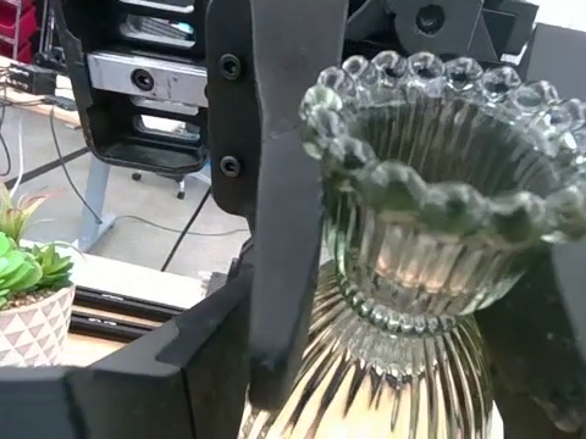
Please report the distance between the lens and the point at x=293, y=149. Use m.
0.067 metres
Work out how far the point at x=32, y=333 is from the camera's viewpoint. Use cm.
37.8 centimetres
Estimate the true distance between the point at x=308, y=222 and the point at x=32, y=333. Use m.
0.407 metres
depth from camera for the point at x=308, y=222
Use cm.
6.4 centimetres
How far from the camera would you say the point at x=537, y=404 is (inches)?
2.7 inches
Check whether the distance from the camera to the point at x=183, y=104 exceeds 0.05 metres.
yes
